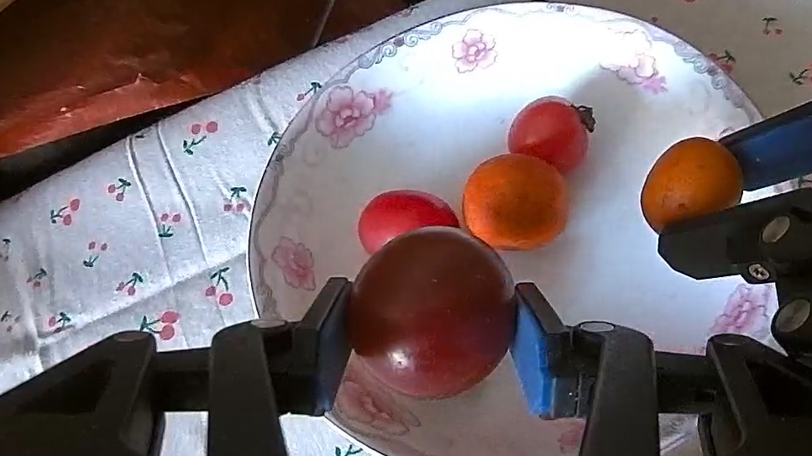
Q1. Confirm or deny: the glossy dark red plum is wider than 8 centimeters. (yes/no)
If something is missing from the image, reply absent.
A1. no

